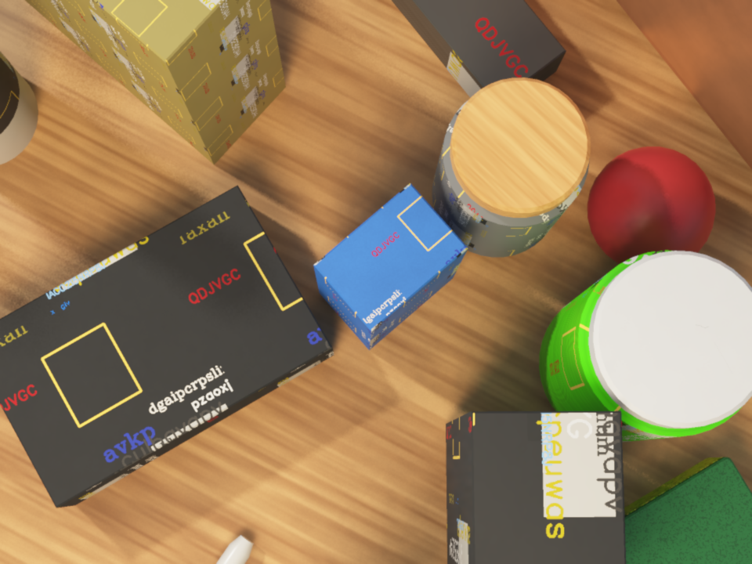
### Between the spot at pixel x=374, y=392 and the box located at x=389, y=266, what's closest to the camera?
The box located at x=389, y=266.

### Between the spot at pixel x=309, y=191 and the jar located at x=511, y=165, what's closest to the camera?
The jar located at x=511, y=165.

### Between the spot at pixel x=387, y=64 and the spot at pixel x=580, y=132, what's closest to the camera?
The spot at pixel x=580, y=132.

### Between the spot at pixel x=593, y=331 and the spot at pixel x=84, y=407, what's closest to the camera?
The spot at pixel x=593, y=331.

### Work out how far the ball located at x=650, y=204 is from the camera's viewpoint. Measure in cm.
Approx. 63.4 cm.

